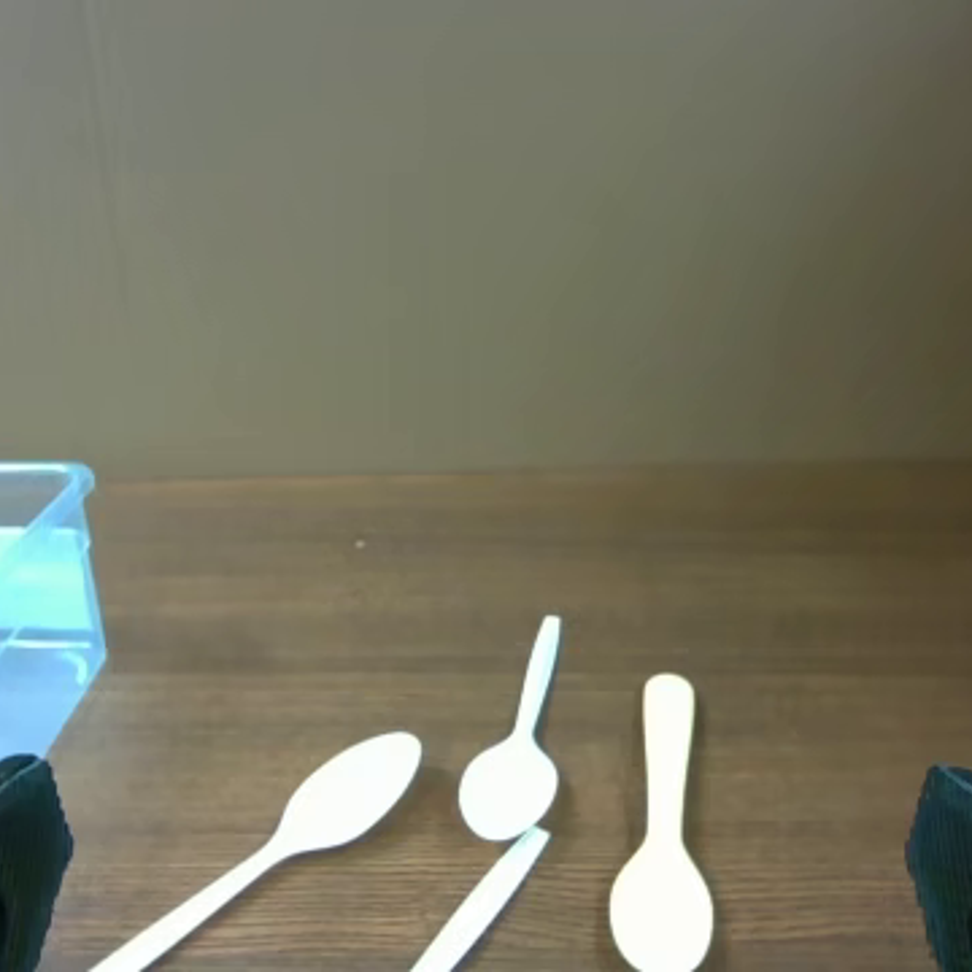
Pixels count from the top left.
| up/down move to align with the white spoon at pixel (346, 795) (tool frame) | down by 184 mm |
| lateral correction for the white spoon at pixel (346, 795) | left |
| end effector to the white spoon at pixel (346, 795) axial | 191 mm |
